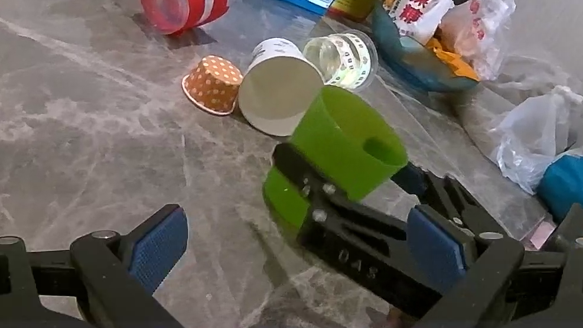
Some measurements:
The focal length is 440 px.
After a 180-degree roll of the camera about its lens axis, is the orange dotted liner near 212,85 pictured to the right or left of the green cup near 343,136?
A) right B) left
A
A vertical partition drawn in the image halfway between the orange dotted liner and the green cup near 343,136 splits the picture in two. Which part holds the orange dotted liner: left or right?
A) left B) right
A
